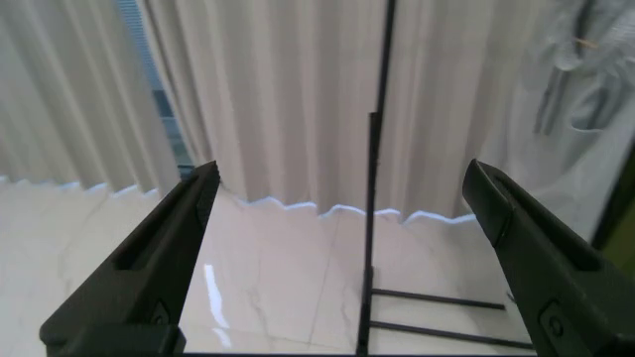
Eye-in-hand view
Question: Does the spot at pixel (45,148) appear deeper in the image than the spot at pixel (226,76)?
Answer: yep

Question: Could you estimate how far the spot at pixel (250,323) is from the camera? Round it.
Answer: 1.2 meters

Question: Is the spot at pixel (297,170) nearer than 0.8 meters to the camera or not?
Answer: nope

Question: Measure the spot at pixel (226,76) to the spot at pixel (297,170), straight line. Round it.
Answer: 0.6 meters

